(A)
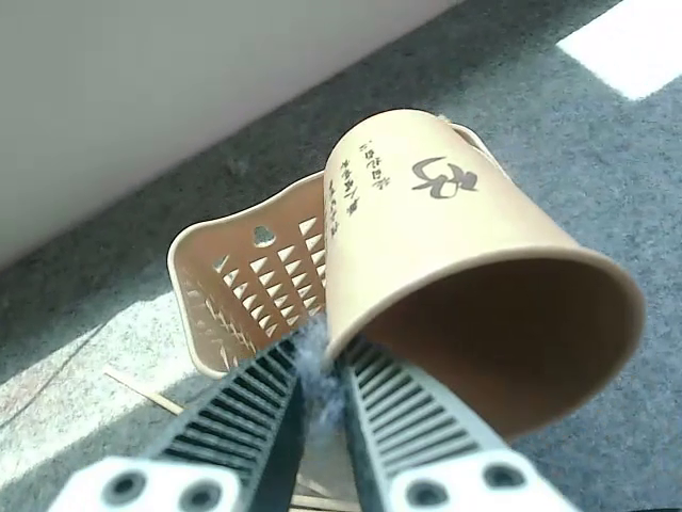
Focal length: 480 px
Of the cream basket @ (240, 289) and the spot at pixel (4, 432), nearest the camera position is the cream basket @ (240, 289).
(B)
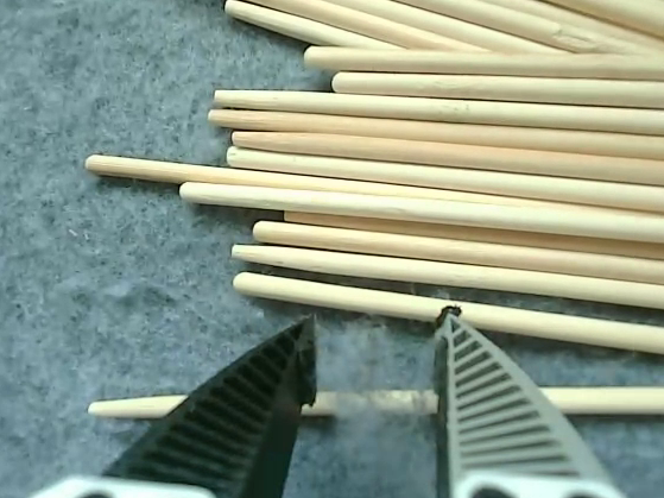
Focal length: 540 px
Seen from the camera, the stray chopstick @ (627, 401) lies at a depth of 119 mm.
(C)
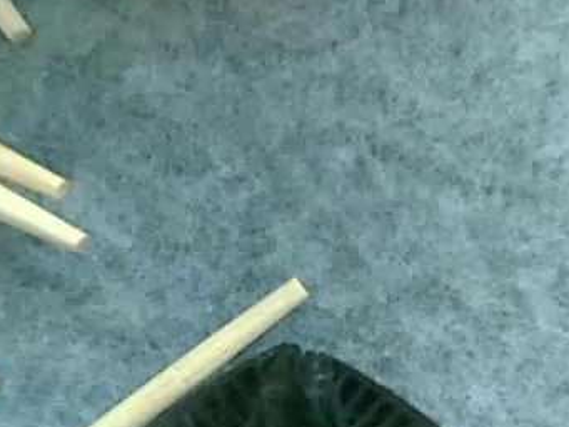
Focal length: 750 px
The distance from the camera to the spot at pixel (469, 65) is 148 mm.
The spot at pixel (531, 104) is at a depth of 146 mm.
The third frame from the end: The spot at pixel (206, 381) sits 345 mm from the camera.
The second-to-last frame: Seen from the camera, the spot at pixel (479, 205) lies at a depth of 128 mm.
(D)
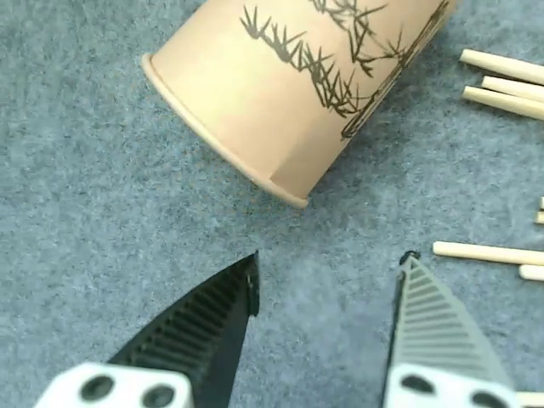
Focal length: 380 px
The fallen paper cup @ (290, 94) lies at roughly 105 mm from the camera.
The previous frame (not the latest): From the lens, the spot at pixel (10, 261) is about 145 mm away.
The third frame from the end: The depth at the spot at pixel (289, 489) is 137 mm.
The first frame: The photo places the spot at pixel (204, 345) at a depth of 198 mm.
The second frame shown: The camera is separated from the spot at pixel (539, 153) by 126 mm.
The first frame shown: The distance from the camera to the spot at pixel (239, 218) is 223 mm.
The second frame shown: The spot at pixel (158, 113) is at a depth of 156 mm.
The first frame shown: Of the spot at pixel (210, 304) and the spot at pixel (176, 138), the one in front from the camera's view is the spot at pixel (210, 304).
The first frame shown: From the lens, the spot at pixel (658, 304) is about 328 mm away.
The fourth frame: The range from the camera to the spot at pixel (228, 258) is 189 mm.
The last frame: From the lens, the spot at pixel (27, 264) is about 226 mm away.
